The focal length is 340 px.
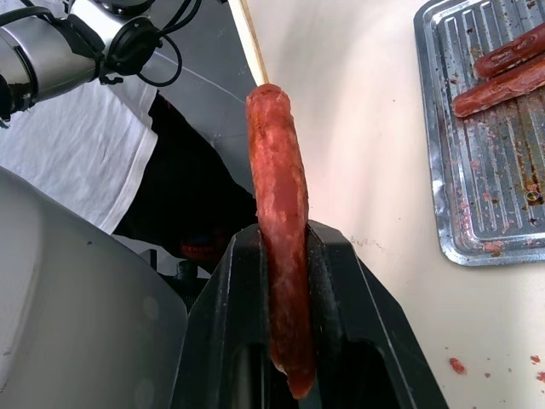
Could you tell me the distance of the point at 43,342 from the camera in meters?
0.179

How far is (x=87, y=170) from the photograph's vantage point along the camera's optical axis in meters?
0.476

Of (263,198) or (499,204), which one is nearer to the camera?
(263,198)

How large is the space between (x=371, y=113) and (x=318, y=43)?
13.5cm

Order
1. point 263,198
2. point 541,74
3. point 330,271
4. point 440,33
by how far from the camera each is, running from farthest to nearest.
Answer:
point 440,33, point 541,74, point 263,198, point 330,271

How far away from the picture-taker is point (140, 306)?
0.250 metres

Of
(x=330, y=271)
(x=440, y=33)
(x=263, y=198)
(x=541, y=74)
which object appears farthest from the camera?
(x=440, y=33)

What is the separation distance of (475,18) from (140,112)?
44.6cm

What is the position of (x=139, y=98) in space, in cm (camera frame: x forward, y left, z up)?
(52.4, 20.0, 16.7)

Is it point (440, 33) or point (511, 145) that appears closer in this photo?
point (511, 145)

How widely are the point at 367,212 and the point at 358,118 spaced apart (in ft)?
0.299

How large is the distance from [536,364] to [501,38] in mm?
209

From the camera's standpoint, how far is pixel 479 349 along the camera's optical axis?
0.188 metres

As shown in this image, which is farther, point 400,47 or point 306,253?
point 400,47

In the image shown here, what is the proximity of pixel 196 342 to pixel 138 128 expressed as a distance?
0.511 metres

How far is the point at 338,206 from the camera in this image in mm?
279

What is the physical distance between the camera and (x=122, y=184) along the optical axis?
0.501 m

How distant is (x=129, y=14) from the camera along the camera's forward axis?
300mm

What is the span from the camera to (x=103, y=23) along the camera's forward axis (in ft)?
0.980

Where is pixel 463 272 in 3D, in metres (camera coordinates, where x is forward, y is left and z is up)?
(0.206, -0.121, -0.042)

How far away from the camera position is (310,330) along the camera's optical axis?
7.7 cm

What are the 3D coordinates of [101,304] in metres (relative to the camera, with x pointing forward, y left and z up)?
(0.219, 0.108, -0.065)

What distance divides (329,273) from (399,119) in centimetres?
23.7
